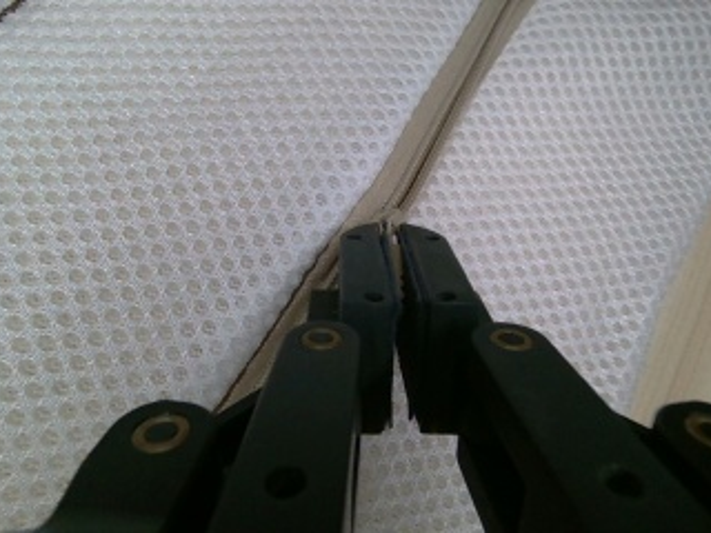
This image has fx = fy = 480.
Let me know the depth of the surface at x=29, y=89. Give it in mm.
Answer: About 112 millimeters.
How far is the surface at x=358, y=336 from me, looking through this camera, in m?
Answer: About 0.070 meters.
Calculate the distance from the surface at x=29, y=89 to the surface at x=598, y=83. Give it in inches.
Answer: About 6.0 inches.
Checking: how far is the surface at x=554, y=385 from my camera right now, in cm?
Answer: About 6.1 centimeters.
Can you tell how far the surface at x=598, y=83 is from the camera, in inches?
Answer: About 5.7 inches.
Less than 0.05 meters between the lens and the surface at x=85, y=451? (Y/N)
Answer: N.
